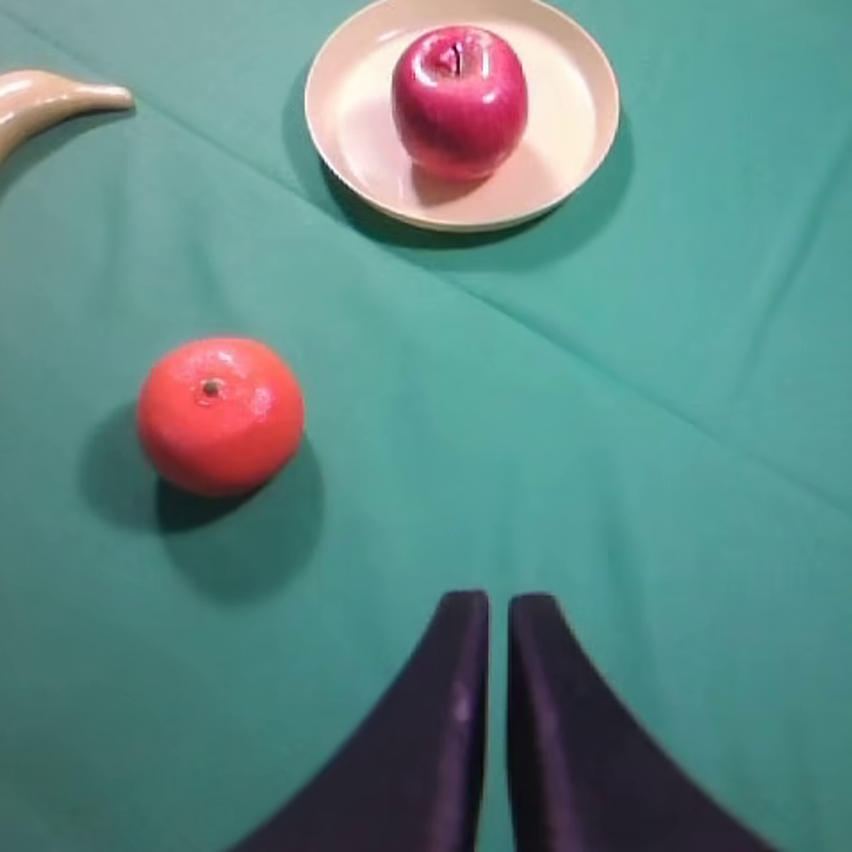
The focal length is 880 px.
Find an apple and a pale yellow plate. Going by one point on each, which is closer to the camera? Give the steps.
Apple: pixel (460, 98), depth ≈ 45.4 cm
Pale yellow plate: pixel (574, 95), depth ≈ 54.1 cm
Comparison: 45.4 < 54.1
Closer to the camera: apple
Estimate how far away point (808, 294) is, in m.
0.493
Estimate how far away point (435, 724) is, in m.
0.084
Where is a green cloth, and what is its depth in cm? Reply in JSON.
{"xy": [737, 407], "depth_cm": 46.3}
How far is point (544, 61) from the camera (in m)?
0.551
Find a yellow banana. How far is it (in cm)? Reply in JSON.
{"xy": [8, 107], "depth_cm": 50.3}
